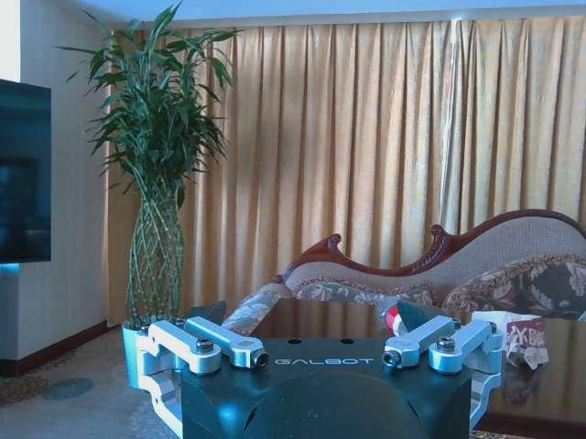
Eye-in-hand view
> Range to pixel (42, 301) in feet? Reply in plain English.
It's about 7.4 ft away.
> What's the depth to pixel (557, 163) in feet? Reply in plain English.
Pixel (557, 163) sits about 7.9 ft away.
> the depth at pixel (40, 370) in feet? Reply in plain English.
It's about 7.1 ft away.
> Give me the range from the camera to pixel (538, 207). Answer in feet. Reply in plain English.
It's about 7.9 ft away.
